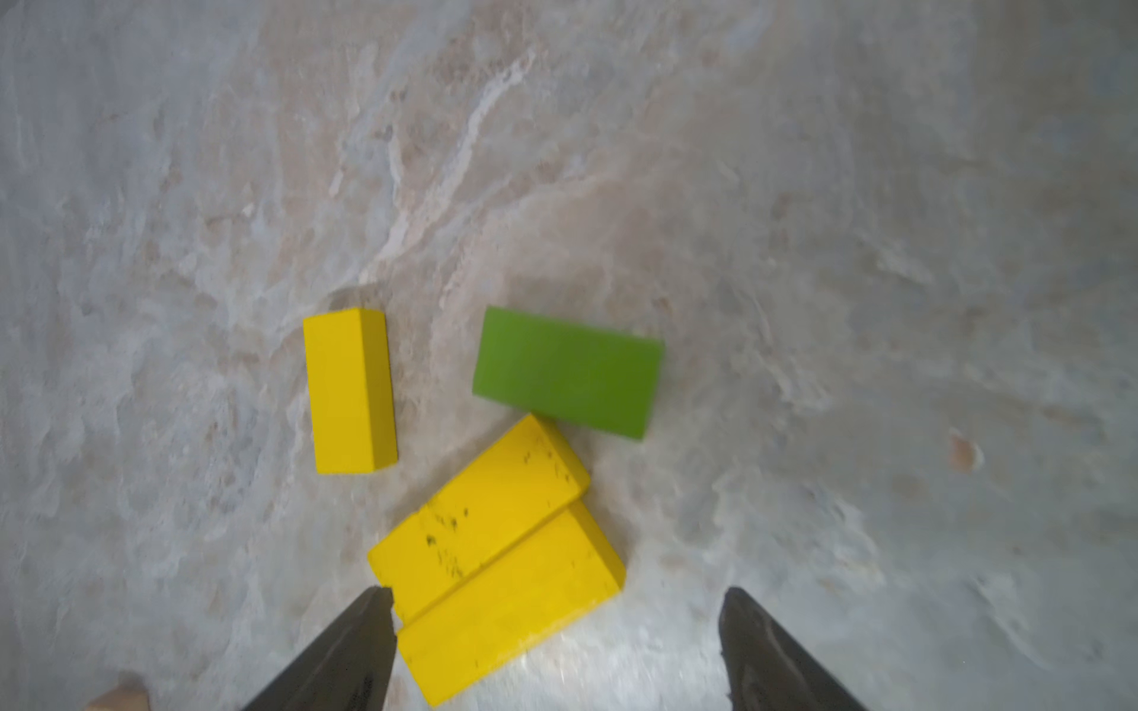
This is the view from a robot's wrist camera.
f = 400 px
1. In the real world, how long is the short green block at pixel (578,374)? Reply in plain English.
That's around 61 millimeters.
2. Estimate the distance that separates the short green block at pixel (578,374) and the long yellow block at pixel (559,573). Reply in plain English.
Approximately 63 millimeters.
